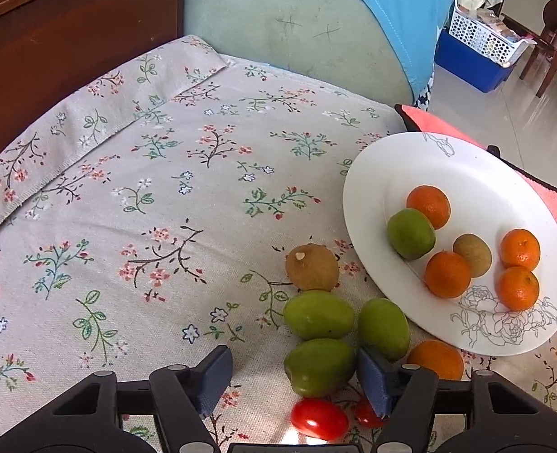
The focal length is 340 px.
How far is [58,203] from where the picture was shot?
0.731 feet

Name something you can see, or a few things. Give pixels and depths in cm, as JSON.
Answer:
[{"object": "plate", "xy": [369, 175], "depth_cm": 25.0}]

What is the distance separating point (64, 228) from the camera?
206 millimetres

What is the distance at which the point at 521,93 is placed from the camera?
164.7 cm

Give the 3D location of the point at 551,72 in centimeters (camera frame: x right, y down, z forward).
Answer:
(178.9, -113.1, 155.1)

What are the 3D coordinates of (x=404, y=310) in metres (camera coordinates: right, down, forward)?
(0.073, 0.047, 0.183)

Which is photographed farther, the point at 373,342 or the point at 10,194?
the point at 10,194

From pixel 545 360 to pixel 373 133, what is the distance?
0.259 metres

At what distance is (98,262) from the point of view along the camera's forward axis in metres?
0.190

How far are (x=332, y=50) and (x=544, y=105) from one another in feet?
7.261

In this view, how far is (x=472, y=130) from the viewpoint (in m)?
1.090

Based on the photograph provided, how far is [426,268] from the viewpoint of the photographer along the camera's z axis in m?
0.194

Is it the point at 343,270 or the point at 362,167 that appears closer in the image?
the point at 343,270

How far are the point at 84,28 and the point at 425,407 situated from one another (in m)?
0.368

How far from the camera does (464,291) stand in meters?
0.202

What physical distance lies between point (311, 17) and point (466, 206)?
271 mm

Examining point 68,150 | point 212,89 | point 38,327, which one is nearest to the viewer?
point 38,327

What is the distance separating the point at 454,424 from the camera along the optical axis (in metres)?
0.139
